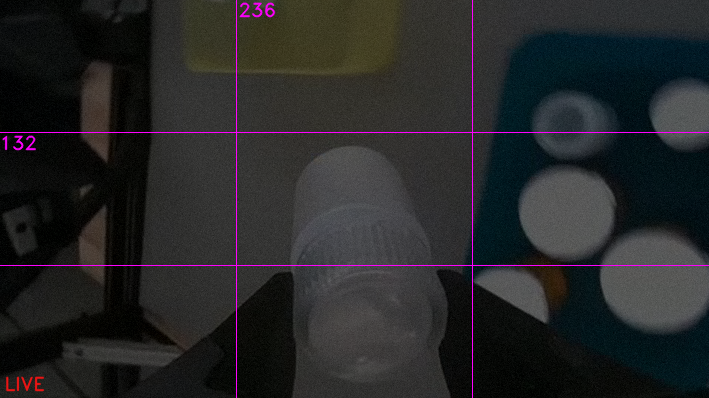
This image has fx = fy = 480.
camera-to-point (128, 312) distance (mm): 632
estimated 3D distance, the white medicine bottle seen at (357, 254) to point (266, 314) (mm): 21
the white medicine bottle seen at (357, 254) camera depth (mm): 93
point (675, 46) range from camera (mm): 245
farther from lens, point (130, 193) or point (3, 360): point (130, 193)
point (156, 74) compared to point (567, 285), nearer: point (567, 285)
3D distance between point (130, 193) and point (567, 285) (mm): 520
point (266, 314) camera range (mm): 82
